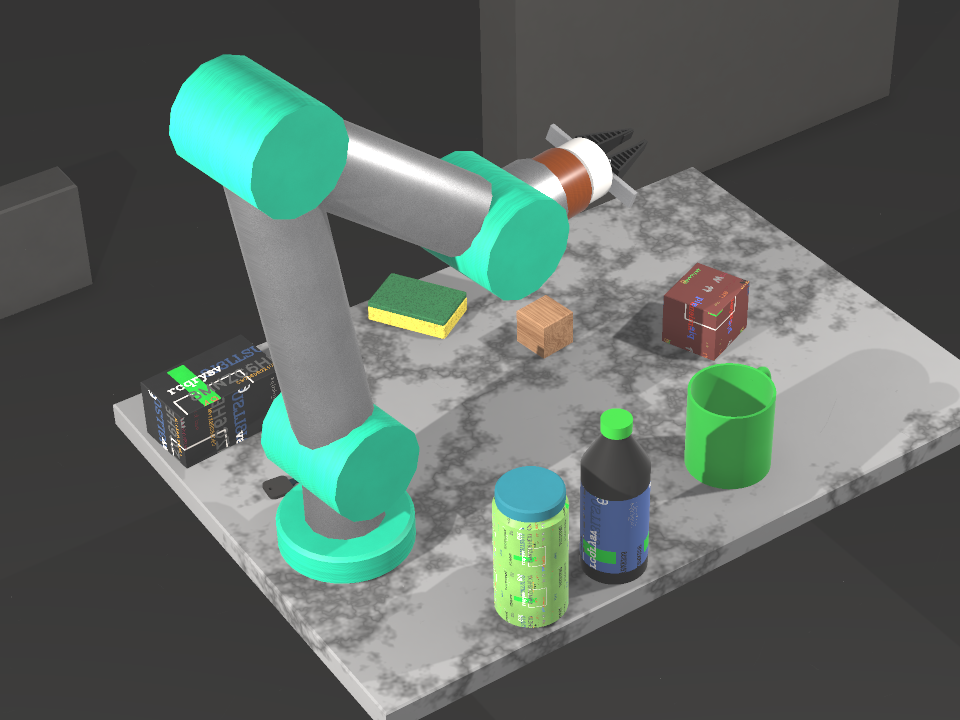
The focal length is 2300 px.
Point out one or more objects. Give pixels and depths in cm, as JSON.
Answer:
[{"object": "block", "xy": [544, 326], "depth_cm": 246.0}, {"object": "key", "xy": [278, 486], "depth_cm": 232.5}]

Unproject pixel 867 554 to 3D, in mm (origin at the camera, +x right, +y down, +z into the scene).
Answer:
(593, 298, 3516)

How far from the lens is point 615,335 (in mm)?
2515

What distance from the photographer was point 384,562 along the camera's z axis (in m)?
2.21

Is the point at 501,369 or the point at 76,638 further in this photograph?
the point at 76,638

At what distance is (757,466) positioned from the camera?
2.31 metres

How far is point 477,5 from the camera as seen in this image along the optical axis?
4863 mm

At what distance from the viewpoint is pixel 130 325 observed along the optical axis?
4009 mm

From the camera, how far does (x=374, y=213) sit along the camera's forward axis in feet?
6.58

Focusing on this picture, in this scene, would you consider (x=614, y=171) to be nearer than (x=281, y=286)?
No

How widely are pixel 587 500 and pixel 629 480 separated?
0.168 ft

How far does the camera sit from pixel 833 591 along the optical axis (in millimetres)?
3454

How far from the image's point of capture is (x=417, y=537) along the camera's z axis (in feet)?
7.44

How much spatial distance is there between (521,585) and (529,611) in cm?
3.3

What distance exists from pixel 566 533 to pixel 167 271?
7.032 ft

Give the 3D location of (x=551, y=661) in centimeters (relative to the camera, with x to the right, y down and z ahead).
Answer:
(10.4, 44.0, 335.2)

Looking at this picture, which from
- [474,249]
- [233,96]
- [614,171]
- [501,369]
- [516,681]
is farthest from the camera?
[516,681]

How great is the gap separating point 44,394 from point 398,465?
181.0 cm
